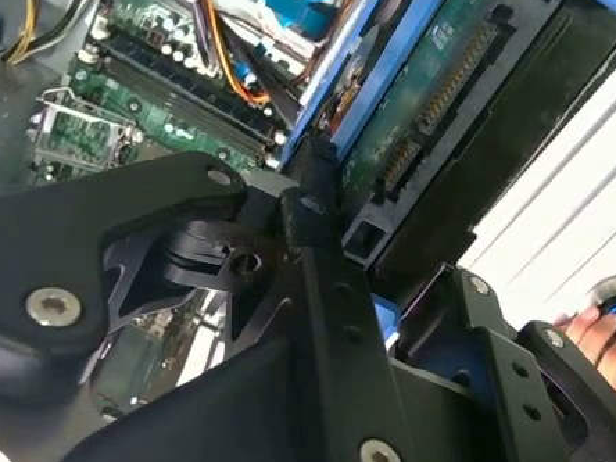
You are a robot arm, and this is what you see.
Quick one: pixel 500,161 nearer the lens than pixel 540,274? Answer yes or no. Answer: Yes
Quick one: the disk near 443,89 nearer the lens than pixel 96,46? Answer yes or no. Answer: Yes
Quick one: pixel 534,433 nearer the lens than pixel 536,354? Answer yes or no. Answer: Yes
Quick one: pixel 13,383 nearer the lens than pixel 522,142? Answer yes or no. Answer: Yes
